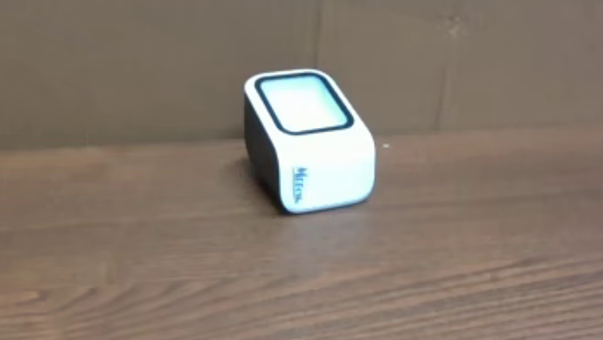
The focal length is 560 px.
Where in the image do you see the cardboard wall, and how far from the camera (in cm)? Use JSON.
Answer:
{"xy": [6, 19], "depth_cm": 53.4}

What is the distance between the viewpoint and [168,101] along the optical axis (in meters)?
0.605

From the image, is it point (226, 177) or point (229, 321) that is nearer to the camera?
point (229, 321)

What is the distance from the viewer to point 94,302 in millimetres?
364

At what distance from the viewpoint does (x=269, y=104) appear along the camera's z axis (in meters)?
0.501

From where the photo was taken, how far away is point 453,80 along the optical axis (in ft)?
2.174

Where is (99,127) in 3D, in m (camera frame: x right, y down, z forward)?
(-0.222, -0.047, 0.600)

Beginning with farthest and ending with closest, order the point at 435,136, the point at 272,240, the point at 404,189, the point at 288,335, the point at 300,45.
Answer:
the point at 435,136 → the point at 300,45 → the point at 404,189 → the point at 272,240 → the point at 288,335

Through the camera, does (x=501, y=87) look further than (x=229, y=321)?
Yes

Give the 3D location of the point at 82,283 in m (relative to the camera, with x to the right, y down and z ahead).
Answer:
(-0.157, 0.081, 0.382)

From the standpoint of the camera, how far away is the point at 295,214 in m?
0.488

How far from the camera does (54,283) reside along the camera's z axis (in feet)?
1.246

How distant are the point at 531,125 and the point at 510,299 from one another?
34.9cm

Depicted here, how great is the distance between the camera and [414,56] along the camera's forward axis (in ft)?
2.103

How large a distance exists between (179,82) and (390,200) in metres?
0.254

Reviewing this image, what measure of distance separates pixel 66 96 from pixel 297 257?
32.2 centimetres

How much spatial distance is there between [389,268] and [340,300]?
2.20 inches

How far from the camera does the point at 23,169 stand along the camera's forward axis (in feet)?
1.770
